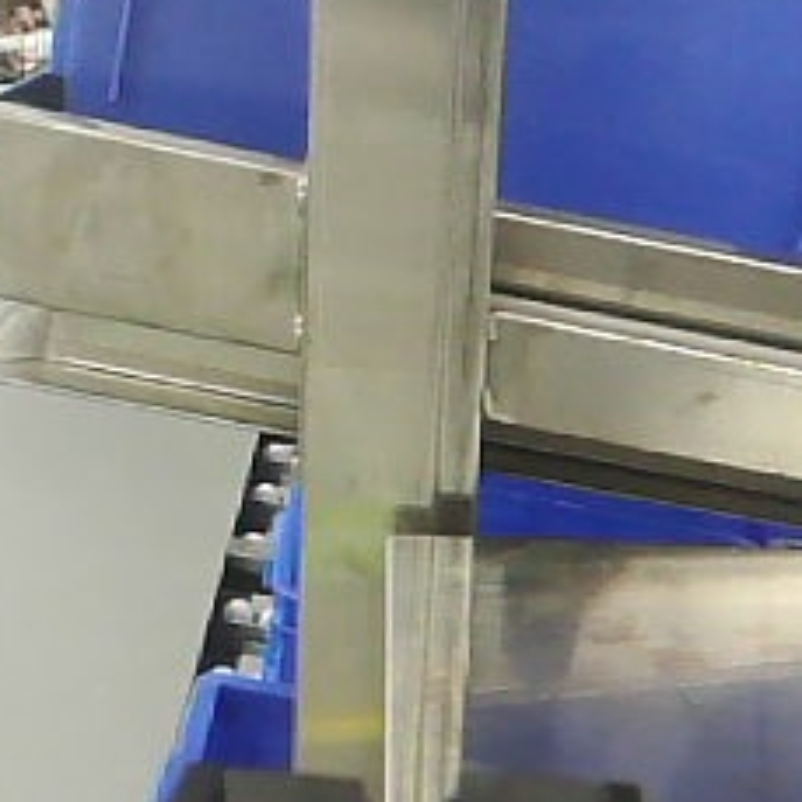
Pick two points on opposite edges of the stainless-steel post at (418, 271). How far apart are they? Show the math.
Actual size ≈ 5.8 cm
Opposite edges: (308, 268), (487, 274)
Size in the image = √((487 − 308)² + (274 − 268)²) = 179 px
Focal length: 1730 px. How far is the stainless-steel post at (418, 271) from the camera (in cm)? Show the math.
Distance from the camera = focal length × actual size ÷ size in the image = 1730 × 5.8 ÷ 179 = 56.1 cm
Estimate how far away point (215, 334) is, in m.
0.62
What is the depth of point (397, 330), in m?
0.57
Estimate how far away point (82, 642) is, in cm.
211.5
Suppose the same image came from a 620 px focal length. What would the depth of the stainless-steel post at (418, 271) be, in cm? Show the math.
Distance from the camera = focal length × actual size ÷ size in the image = 620 × 5.8 ÷ 179 = 20.1 cm
